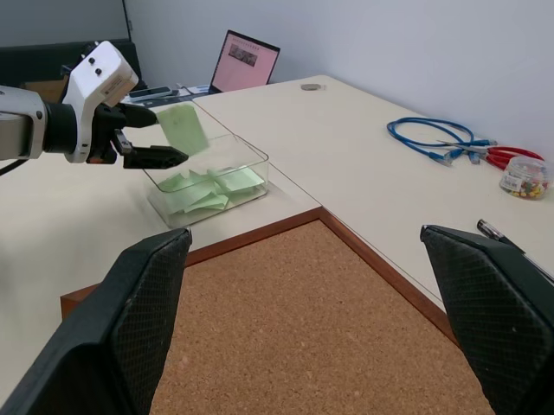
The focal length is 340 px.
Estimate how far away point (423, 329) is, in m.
0.28
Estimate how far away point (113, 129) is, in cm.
33.6
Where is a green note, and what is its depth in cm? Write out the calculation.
Location: (179, 121)
Endpoints: (172, 106), (194, 154)
Size in the image = √((194 - 172)² + (154 - 106)²) = 53 px
Real size ≈ 7.1 cm
Distance = focal length × real size / size in the image = 340 × 7.1 / 53 = 45.5 cm
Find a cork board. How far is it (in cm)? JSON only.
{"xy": [289, 328], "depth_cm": 28.3}
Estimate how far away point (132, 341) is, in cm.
6.2
